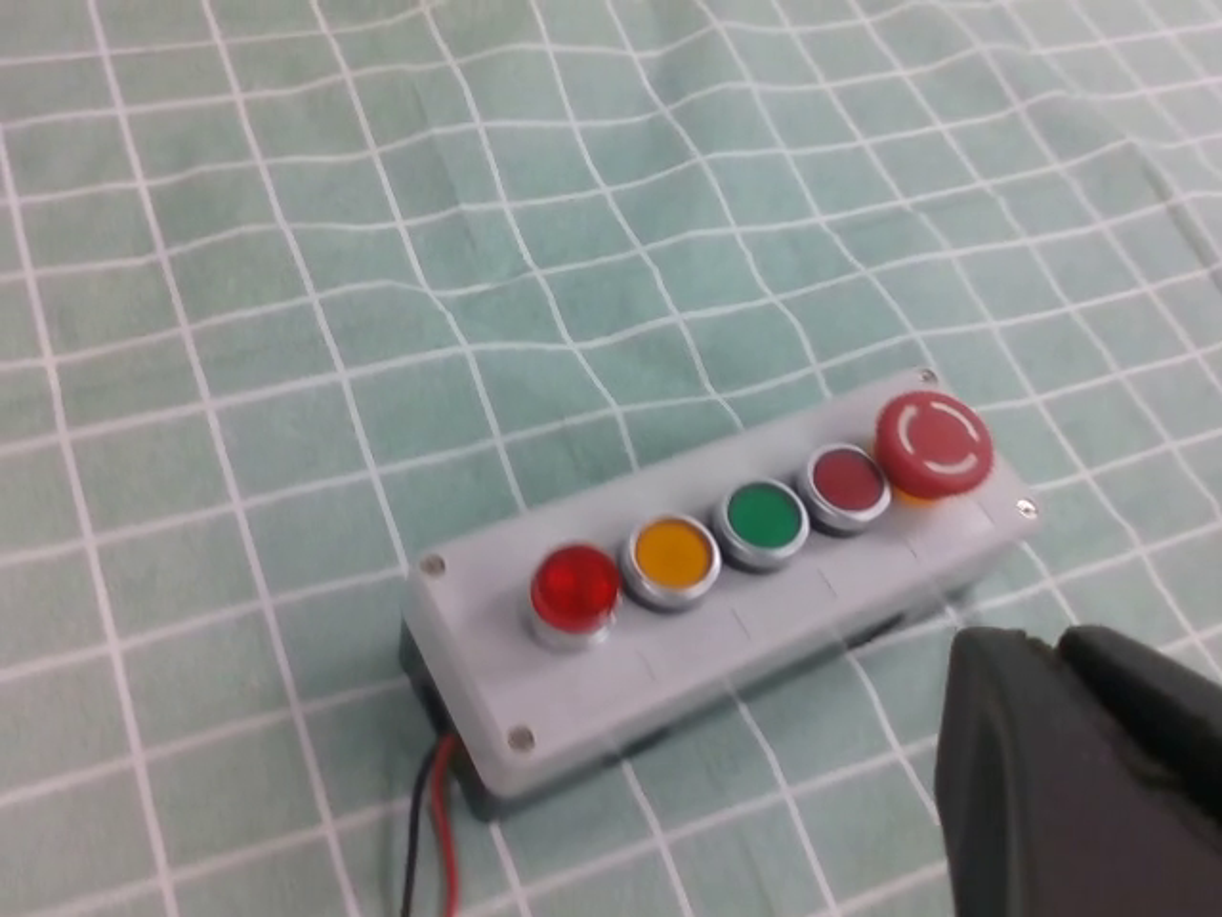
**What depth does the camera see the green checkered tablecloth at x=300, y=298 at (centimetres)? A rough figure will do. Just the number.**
45

